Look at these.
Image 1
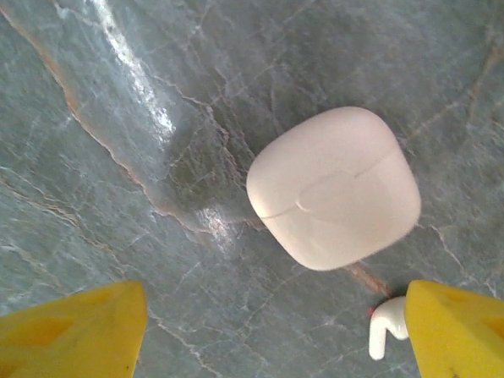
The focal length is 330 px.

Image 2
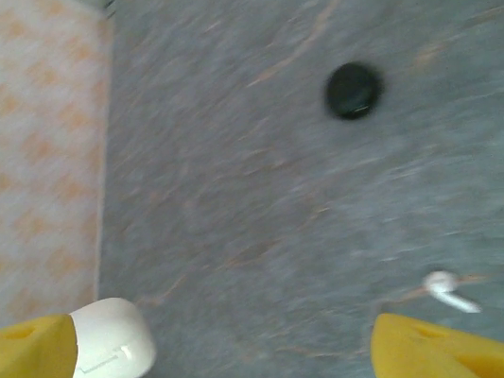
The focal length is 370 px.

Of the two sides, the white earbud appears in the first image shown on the right.
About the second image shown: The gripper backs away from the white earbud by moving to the left.
